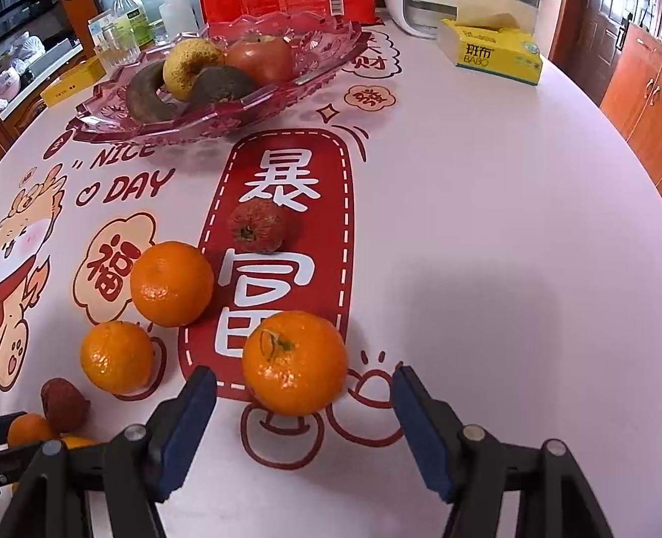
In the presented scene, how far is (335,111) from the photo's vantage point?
253 mm

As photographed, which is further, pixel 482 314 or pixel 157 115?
pixel 157 115

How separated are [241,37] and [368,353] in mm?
369

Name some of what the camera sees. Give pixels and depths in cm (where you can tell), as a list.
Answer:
- round table (505,244): 17.8 cm
- stemmed mandarin (295,362): 11.0 cm
- pink glass fruit dish (222,108)

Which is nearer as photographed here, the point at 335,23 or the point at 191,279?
the point at 191,279

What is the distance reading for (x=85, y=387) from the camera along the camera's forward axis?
0.437 ft

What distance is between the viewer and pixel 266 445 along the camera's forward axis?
124 millimetres

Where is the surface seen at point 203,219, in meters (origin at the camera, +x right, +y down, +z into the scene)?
(-0.085, -0.034, 0.193)

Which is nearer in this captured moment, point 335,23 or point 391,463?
point 391,463

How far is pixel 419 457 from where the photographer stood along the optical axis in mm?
78

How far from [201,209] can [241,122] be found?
0.217ft

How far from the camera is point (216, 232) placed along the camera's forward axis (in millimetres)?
187

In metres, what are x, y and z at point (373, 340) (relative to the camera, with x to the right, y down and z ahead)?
(0.021, 0.035, 0.150)

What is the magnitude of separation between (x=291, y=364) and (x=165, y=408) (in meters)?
0.048

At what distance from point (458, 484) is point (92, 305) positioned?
8.68 inches

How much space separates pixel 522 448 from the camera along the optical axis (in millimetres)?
65

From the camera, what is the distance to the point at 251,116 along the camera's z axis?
0.580 ft

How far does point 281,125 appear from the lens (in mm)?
244
